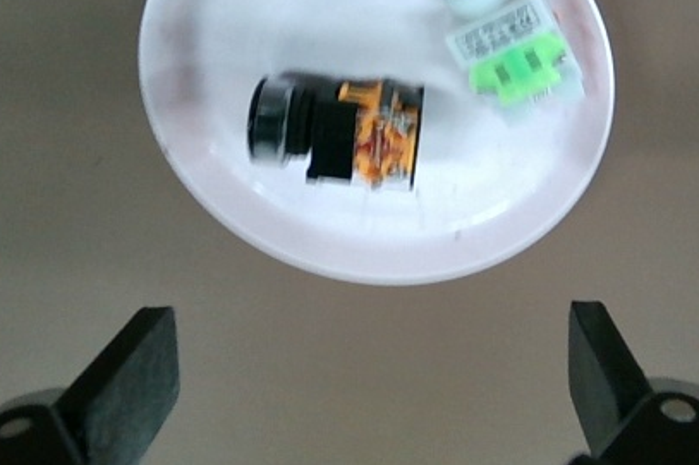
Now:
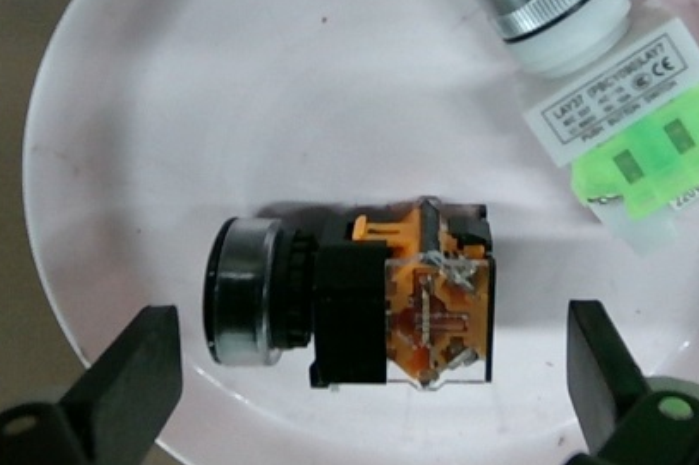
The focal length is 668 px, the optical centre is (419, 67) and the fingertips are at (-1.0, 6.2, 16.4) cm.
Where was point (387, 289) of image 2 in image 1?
[356, 130]
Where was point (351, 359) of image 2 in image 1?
[331, 166]
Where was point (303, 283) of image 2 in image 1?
[306, 121]
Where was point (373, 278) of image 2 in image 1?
[348, 123]
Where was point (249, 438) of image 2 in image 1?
[264, 214]
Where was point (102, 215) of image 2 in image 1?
[181, 65]
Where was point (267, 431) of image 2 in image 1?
[274, 212]
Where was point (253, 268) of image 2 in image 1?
[278, 109]
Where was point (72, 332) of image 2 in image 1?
[162, 133]
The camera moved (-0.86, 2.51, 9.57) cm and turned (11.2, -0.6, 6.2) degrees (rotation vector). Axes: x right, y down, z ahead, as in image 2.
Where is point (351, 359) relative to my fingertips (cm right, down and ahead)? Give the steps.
In image 1: (331, 166)
Lens distortion: small
Corrected for the turn = (331, 166) rotated by (-11.2, 0.6, -6.2) degrees = (353, 314)
Disparity in y = 314 - 359 = -45 px
Pixels from centre = 314 - 67 = 247 px
Depth = (focal length · move down - pixels from centre · move ahead) / disparity = (668 · 2.51 - 247 · 9.57) / (-45) = (1676.68 - 2363.79) / (-45) = -687.11 / (-45) = 15.3 cm
Right of the camera = (x - centre x) · depth / focal length = (351 - 419) · 15.3 / 668 = -1.6 cm
Down from the camera = (y - centre y) · depth / focal length = (359 - 67) · 15.3 / 668 = 6.7 cm
Offset = (right, down, depth) - fingertips = (-1.6, 6.7, 15.3) - (-1.0, 6.2, 16.4) = (-0.6, 0.5, -1.1) cm
If I closed now, would that point be between the fingertips? yes
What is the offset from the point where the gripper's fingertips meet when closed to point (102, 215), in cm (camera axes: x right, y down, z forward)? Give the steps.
In image 1: (181, 65)
Lens distortion: small
Corrected for the turn = (181, 65) rotated by (-11.2, 0.6, -6.2) degrees = (192, 223)
Disparity in x = 192 - 102 = 90 px
Pixels from centre = 192 - 419 = -227 px
Depth = (focal length · move right - pixels from centre · move ahead) / disparity = (668 · (-0.86) - (-227) · 9.57) / 90 = (-574.48 - (-2172.39)) / 90 = 1597.91 / 90 = 17.8 cm
Right of the camera = (x - centre x) · depth / focal length = (102 - 419) · 17.8 / 668 = -8.4 cm
Down from the camera = (y - centre y) · depth / focal length = (215 - 67) · 17.8 / 668 = 3.9 cm
Offset = (right, down, depth) - fingertips = (-8.4, 3.9, 17.8) - (-1.0, 6.2, 16.4) = (-7.4, -2.3, 1.4) cm
If I closed now, would that point be between the fingertips? no
